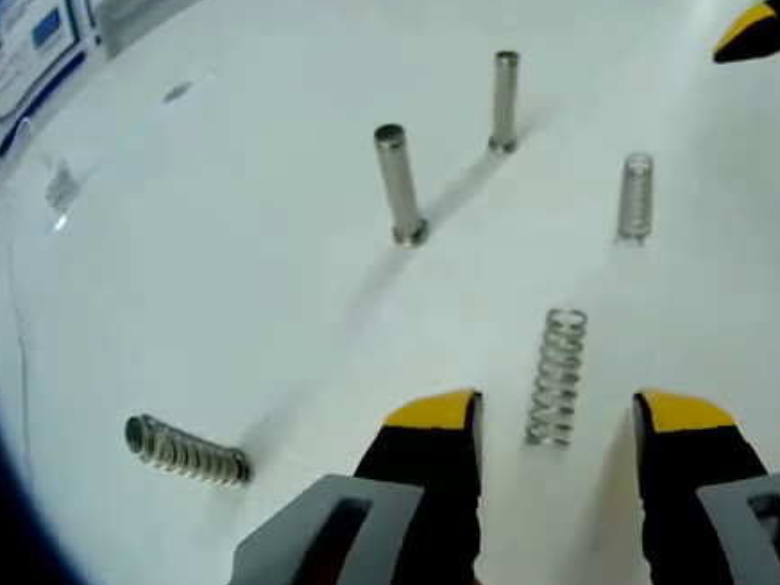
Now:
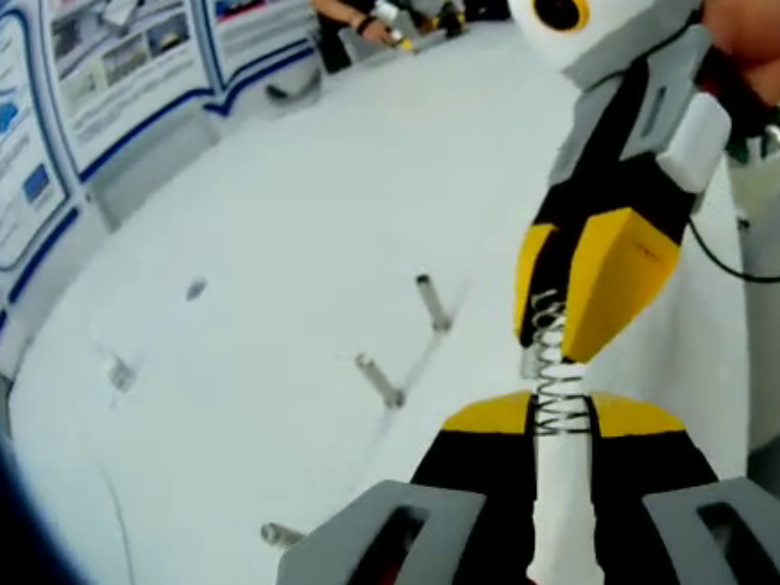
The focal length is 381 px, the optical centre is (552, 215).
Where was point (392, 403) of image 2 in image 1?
[406, 236]
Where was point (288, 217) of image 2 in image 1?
[313, 24]
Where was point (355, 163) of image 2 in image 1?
out of view
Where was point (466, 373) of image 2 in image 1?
[532, 211]
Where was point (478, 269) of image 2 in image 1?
[557, 96]
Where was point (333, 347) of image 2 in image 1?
[334, 154]
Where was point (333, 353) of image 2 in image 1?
[332, 161]
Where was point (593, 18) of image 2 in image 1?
moved
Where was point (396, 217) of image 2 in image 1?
[451, 33]
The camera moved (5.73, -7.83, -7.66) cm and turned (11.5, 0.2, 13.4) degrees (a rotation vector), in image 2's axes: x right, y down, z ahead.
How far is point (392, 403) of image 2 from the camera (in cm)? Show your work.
Same point in image 1: (406, 236)
Lens distortion: too large to triangulate
Depth by eye: about 22.8 cm
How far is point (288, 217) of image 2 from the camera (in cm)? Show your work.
Same point in image 1: (313, 24)
Lens distortion: too large to triangulate
Depth by eye: about 42.1 cm
